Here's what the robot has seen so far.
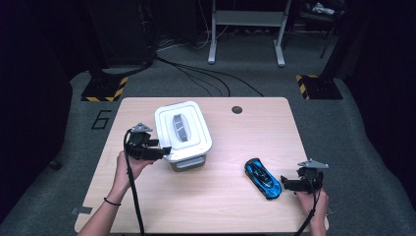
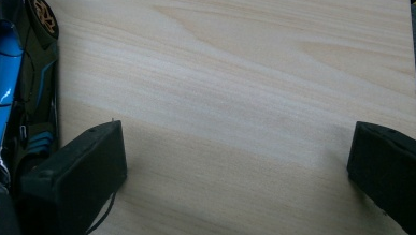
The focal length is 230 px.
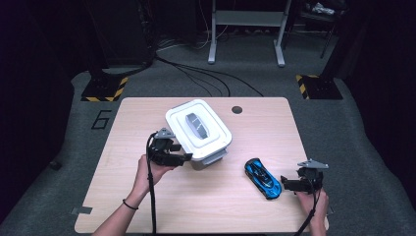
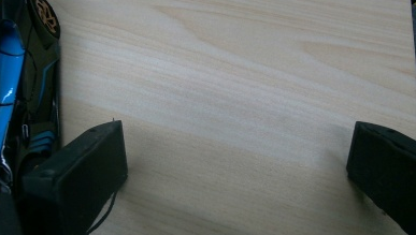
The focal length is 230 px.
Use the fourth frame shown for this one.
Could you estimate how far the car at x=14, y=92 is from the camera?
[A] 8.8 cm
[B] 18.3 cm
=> A
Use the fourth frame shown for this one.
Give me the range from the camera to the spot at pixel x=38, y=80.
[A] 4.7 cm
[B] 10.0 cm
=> B
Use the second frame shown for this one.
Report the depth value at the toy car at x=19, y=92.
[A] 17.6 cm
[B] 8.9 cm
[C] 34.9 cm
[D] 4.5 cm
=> B
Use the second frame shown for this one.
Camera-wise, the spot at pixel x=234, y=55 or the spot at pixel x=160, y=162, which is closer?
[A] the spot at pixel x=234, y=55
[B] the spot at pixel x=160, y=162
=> B
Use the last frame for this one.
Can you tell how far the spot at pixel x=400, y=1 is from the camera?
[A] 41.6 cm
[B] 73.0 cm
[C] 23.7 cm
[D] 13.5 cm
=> D
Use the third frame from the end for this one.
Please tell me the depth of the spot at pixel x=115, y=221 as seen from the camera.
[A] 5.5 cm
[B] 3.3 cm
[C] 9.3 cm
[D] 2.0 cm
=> C
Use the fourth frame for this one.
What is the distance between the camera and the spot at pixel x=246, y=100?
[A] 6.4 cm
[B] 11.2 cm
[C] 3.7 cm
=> B
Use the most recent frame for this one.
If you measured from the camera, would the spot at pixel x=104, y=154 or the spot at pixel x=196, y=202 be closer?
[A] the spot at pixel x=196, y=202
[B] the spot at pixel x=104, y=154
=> B
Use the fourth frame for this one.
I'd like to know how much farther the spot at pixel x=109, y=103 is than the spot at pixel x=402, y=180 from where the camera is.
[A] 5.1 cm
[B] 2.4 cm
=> A
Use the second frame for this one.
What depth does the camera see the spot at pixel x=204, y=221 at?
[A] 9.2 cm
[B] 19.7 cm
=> A
